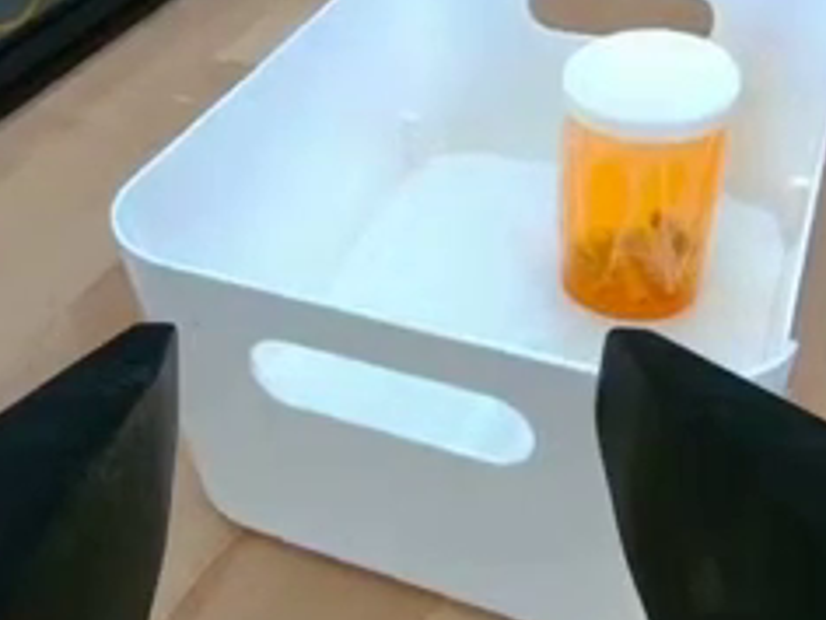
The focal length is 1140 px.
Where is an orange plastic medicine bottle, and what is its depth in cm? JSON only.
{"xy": [652, 78], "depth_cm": 29.8}
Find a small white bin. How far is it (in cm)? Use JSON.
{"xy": [334, 229], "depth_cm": 34.6}
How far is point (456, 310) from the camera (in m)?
0.330
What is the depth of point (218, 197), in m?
0.280
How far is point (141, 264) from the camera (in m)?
0.226
